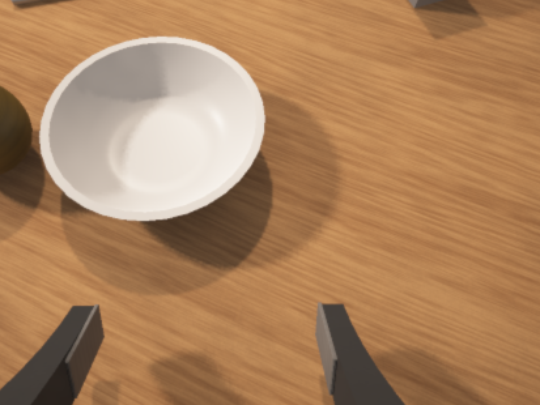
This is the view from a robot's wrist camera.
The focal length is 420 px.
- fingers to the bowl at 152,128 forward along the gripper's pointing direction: 65 mm
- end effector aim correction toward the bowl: left 25 mm, up 41 mm
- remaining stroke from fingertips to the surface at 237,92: 63 mm
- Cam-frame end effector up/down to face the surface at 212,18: up
